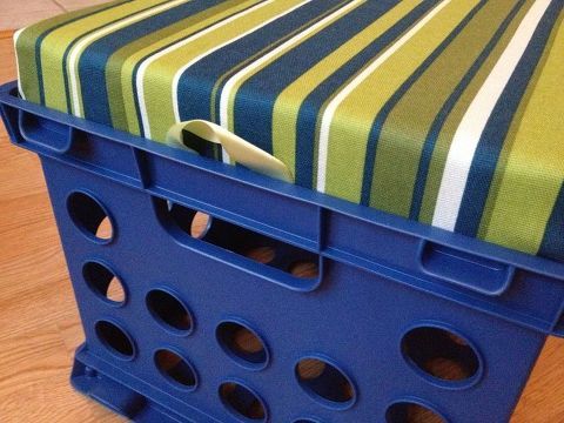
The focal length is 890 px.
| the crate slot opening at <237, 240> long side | 9.3 cm. |
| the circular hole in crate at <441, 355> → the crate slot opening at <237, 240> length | 12.6 cm. |
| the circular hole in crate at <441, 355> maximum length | 4.0 cm. |
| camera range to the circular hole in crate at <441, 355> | 43.3 cm. |
